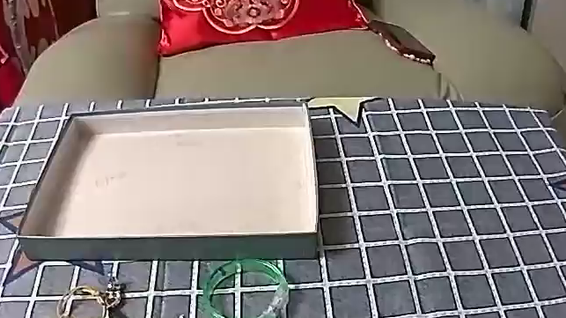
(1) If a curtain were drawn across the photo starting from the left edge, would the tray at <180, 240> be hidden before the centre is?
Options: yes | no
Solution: yes
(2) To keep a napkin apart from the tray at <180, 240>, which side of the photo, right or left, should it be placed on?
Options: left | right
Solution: right
